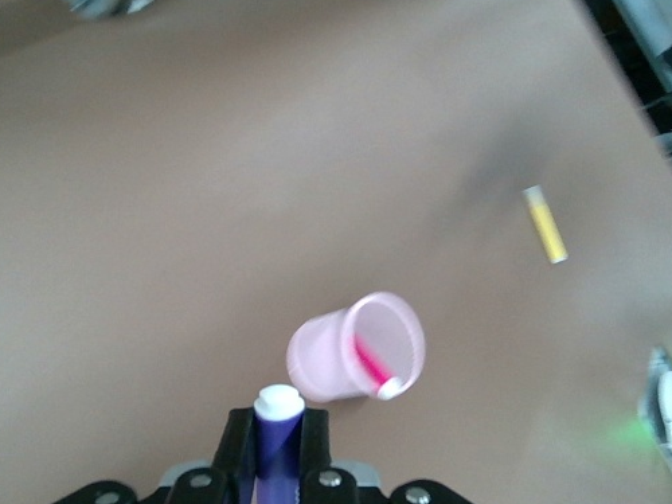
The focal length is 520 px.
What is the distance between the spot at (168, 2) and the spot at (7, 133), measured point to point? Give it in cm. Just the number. 22.7
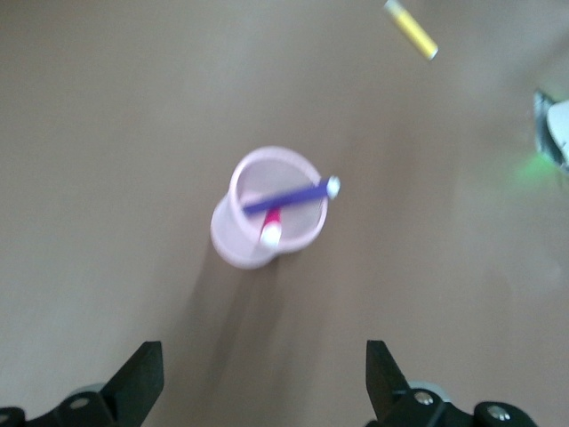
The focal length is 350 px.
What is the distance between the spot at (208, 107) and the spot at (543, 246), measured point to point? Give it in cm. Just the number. 55.0
